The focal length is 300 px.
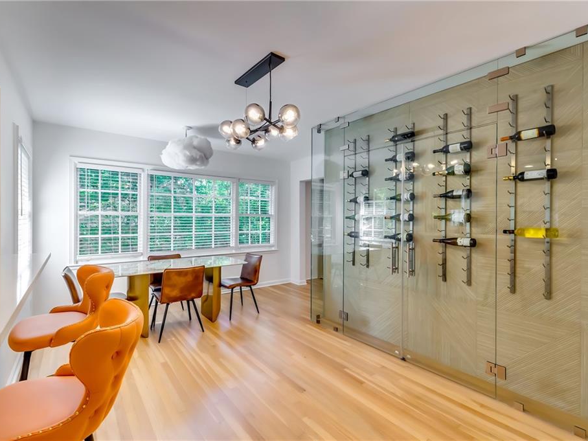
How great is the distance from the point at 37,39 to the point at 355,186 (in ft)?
9.97

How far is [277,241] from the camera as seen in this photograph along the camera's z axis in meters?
6.13

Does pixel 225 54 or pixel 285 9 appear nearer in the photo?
pixel 285 9

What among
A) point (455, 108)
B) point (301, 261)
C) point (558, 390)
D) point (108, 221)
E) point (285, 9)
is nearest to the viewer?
point (285, 9)

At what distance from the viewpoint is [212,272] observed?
3.90 meters

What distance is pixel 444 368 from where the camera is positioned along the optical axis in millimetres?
2658

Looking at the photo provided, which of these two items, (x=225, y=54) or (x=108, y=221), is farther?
(x=108, y=221)

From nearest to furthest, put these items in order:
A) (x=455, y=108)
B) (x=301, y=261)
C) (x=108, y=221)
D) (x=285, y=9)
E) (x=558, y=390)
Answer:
(x=285, y=9) < (x=558, y=390) < (x=455, y=108) < (x=108, y=221) < (x=301, y=261)

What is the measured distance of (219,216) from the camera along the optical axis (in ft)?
17.7

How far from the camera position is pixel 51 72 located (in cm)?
239

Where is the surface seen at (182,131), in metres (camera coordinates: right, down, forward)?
(-1.60, -1.26, 4.13)

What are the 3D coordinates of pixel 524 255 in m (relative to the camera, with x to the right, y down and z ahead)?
(1.70, 0.26, 2.27)

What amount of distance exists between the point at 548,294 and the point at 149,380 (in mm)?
3075

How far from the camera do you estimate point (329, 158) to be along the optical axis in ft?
12.6

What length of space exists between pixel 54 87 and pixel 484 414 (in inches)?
176

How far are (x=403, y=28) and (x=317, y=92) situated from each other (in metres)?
1.08

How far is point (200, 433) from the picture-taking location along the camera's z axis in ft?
5.97

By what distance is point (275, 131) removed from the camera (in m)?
2.53

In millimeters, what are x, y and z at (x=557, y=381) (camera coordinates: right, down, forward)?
(1783, 1094, 2090)

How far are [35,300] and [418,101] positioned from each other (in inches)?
197

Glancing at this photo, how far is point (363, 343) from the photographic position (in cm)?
327

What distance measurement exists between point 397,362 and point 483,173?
6.13 feet

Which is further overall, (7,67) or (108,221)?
(108,221)
